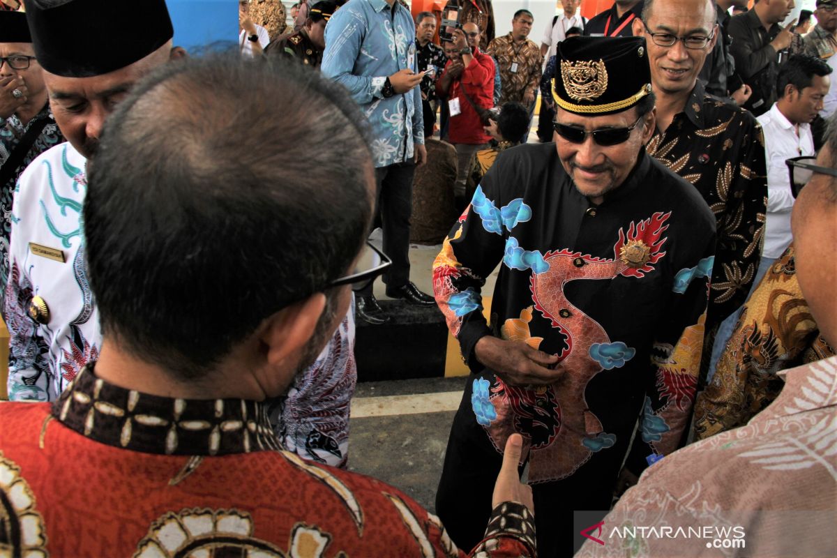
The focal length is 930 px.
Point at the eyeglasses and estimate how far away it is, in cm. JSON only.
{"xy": [596, 134], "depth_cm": 201.7}
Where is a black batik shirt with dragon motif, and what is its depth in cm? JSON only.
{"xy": [582, 311], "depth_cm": 205.8}
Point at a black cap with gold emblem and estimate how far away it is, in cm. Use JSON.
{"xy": [601, 74], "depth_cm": 200.0}
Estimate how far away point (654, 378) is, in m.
2.123
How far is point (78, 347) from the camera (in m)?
1.828
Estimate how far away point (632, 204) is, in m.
2.047
